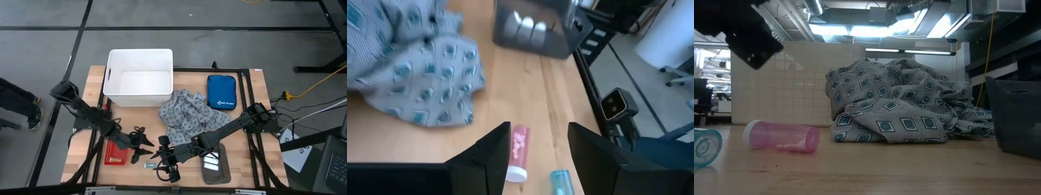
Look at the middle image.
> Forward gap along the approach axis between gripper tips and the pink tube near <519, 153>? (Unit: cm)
Something like 6.6 cm.
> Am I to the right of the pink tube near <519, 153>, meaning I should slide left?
yep
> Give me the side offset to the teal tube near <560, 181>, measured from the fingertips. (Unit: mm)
About 32 mm right, I think.
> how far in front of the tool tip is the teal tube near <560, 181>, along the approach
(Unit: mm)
I'd say 53 mm.
